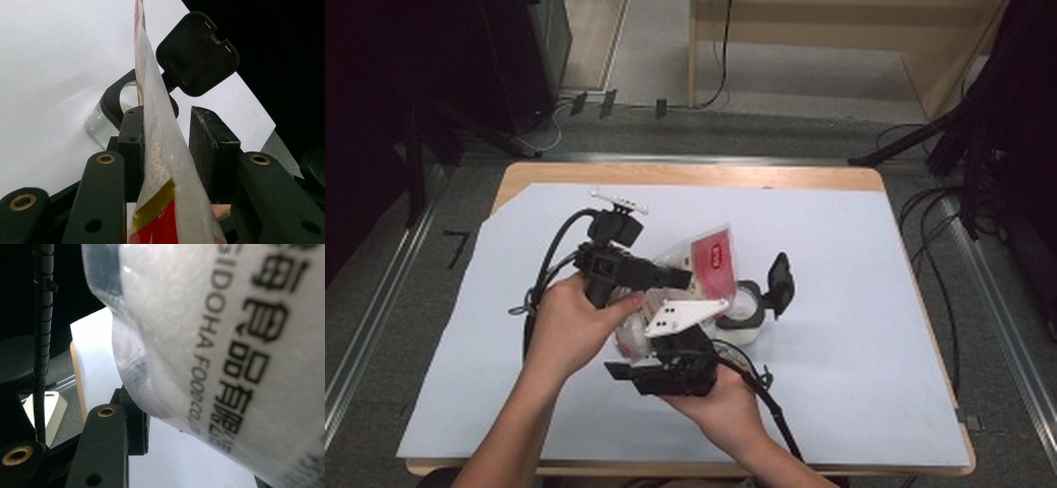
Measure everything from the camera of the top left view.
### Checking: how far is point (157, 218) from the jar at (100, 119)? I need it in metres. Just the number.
0.18

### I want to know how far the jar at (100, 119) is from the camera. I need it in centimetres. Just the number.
23

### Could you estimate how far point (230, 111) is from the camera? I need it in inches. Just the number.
17

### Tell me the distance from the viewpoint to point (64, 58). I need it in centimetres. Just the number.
29

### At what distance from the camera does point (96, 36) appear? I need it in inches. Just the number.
13

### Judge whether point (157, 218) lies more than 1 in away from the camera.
yes

